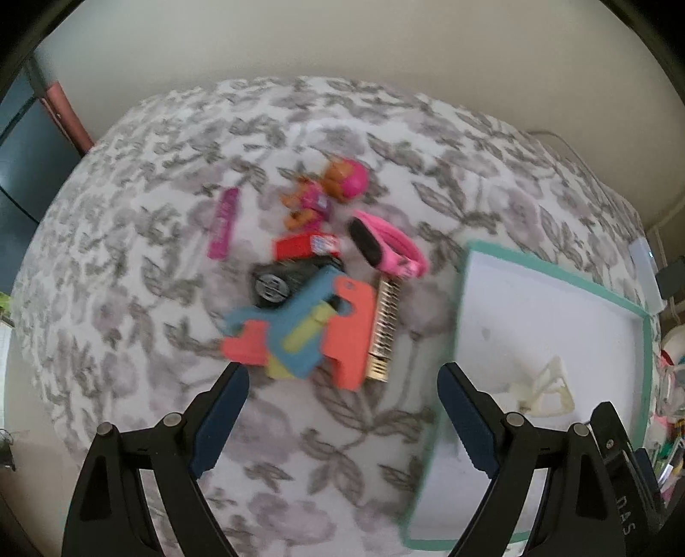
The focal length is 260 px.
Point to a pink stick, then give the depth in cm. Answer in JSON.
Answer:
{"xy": [225, 223], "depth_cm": 22.5}

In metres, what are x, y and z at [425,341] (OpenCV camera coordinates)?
(0.064, 0.036, 0.190)

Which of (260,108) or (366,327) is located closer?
(366,327)

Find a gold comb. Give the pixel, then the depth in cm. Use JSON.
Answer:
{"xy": [385, 330], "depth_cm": 17.6}

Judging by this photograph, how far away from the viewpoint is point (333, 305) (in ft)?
0.550

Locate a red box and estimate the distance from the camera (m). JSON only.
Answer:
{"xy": [300, 247], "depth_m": 0.200}

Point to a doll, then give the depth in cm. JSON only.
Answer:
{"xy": [338, 184], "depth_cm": 20.5}

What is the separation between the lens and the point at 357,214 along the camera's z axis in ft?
0.656

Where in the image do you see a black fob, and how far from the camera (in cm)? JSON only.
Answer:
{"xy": [274, 283], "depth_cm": 17.7}

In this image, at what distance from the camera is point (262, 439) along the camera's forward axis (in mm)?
169

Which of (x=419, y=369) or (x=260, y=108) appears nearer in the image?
(x=419, y=369)

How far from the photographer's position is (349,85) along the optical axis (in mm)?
326

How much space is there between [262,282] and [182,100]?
0.541m

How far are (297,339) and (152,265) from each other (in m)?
0.193

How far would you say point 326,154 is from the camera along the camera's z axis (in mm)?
257

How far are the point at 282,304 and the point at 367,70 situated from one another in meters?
0.423

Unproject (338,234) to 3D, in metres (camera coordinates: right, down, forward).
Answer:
(-0.002, -0.052, 0.225)

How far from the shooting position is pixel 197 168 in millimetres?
273

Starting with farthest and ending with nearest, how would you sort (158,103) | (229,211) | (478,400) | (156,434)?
(158,103) → (229,211) → (478,400) → (156,434)

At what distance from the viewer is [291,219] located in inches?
8.40

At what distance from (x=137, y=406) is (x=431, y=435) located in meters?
0.257

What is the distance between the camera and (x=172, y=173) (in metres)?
0.277

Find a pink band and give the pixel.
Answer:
(394,249)
